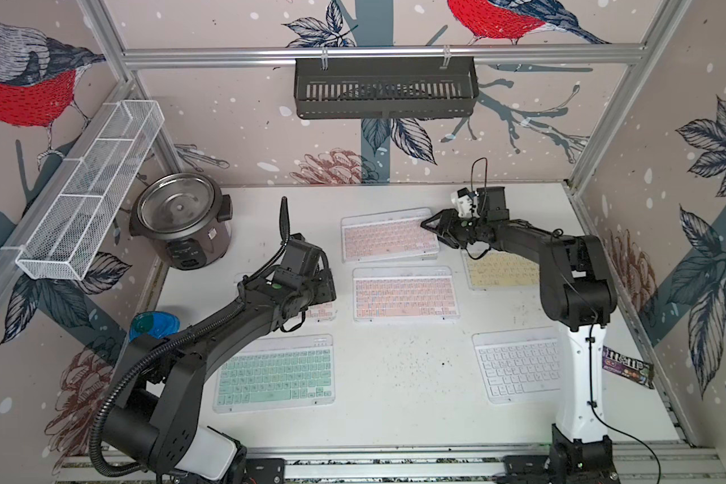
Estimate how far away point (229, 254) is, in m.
1.084
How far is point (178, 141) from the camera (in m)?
1.153
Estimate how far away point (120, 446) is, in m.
0.437
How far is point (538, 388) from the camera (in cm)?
85.2
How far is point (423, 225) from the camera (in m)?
1.049
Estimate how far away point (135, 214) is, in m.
0.946
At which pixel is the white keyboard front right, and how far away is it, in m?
(516, 364), 0.883 m
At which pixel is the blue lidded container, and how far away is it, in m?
(158, 323), 0.848 m
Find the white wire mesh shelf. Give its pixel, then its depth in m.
(61, 245), 0.709 m
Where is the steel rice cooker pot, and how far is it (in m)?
(188, 225), 0.917 m
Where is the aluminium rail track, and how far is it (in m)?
(310, 480), 0.761 m
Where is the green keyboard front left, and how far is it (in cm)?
(279, 371), 87.9 cm
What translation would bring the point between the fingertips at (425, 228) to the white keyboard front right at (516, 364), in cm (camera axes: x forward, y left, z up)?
-19.4, -16.3, -28.8
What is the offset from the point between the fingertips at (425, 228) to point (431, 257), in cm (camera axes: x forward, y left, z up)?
-1.4, -1.2, -7.4
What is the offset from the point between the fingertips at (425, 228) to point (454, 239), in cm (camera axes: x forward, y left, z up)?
-8.3, -5.6, -2.4
